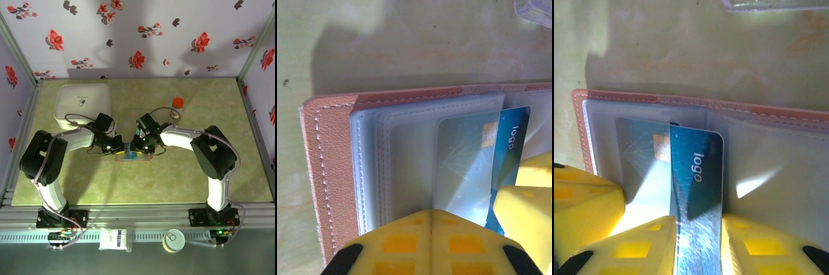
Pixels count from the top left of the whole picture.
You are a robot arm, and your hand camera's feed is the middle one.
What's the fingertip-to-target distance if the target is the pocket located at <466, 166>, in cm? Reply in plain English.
The straight-line distance between the gripper tips and the pocket located at <466, 166> is 2.3 cm.

